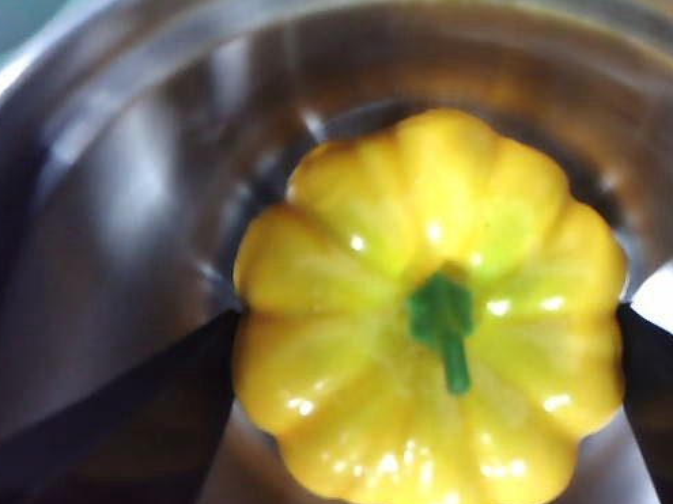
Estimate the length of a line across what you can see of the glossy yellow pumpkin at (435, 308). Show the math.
True span ≈ 6.2 cm
Edges: (247, 306), (613, 311)
Span in pixels = √((613 - 247)² + (311 - 306)²) = 366 px
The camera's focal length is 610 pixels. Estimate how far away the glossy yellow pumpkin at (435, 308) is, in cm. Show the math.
Distance from the camera = focal length · true span / span in pixels = 610 · 6.2 / 366 = 10.3 cm
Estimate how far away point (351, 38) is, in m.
0.11
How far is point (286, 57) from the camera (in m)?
0.11
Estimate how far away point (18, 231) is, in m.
0.10
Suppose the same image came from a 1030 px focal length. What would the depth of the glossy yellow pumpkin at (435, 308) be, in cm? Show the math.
Distance from the camera = focal length · true span / span in pixels = 1030 · 6.2 / 366 = 17.4 cm
